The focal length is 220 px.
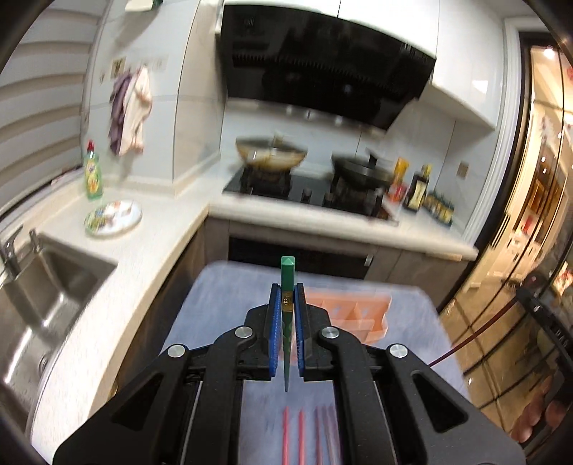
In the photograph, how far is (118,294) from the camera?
0.328 m

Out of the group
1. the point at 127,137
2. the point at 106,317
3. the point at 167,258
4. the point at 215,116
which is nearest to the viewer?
the point at 106,317

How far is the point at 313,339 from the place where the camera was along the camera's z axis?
7.6 cm

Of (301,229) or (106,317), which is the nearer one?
(106,317)

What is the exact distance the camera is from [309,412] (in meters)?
0.282

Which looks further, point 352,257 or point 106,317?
point 352,257

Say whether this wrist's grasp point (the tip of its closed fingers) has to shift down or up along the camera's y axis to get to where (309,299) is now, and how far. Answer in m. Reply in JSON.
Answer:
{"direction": "down", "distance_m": 0.079}

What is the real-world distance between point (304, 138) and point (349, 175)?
1.388 ft

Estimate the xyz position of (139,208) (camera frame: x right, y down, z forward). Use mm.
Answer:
(-461, -74, 576)

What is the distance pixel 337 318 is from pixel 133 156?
835 millimetres

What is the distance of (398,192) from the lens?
1.115 m

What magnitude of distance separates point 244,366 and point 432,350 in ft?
1.875

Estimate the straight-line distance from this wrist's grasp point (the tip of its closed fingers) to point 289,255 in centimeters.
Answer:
72.3

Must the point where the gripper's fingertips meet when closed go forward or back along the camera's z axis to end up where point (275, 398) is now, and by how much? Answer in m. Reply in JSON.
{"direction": "forward", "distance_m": 0.170}

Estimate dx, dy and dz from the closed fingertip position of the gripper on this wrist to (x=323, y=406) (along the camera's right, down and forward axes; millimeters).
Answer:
(65, 274, 164)

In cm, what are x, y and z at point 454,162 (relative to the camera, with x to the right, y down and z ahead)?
(108.2, -44.6, 106.9)

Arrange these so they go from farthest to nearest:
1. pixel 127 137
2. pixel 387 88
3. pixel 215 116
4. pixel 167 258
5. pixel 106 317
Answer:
pixel 215 116 → pixel 387 88 → pixel 127 137 → pixel 167 258 → pixel 106 317

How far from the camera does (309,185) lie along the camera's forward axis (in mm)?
1078

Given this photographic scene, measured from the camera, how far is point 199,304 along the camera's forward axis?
452mm

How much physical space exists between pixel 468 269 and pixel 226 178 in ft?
4.515

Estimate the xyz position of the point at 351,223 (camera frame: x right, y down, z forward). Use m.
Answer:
(0.241, -0.031, 0.801)

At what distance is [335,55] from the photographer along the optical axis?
2.151ft

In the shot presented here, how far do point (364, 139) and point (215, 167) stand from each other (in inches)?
33.77

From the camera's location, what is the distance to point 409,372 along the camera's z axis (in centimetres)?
4.9

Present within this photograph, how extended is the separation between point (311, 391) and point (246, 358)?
1.176 feet

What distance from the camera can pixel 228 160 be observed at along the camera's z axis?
1228 mm

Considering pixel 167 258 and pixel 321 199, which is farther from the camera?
pixel 321 199
